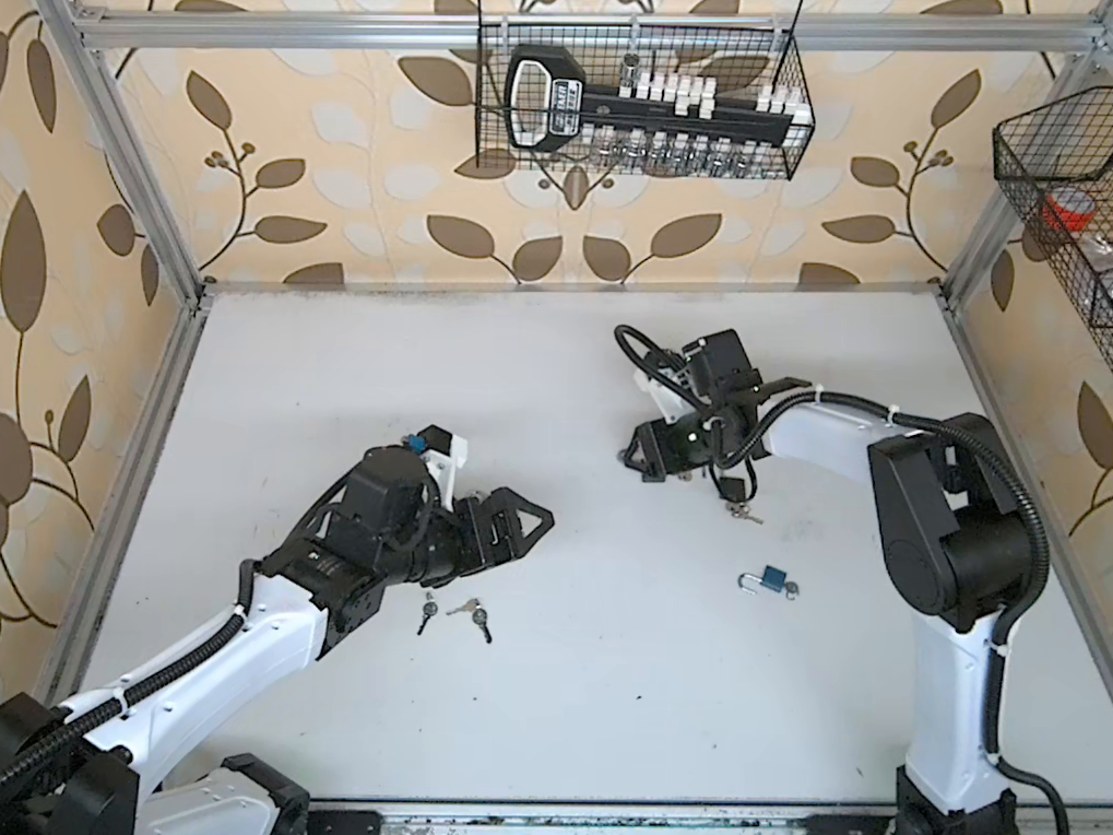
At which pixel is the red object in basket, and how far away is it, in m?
(1069, 208), 0.898 m
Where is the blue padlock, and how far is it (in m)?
(768, 580), 0.927 m
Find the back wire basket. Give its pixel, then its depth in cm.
(632, 83), 83.5 cm
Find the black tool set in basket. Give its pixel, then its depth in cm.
(549, 102), 85.9 cm
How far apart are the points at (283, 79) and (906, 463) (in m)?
0.833
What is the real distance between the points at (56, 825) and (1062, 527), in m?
1.114
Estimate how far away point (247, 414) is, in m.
1.089
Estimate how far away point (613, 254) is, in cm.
122.4
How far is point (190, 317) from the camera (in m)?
1.248
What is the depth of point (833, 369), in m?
1.129
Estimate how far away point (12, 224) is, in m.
0.860
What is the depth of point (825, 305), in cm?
122.2
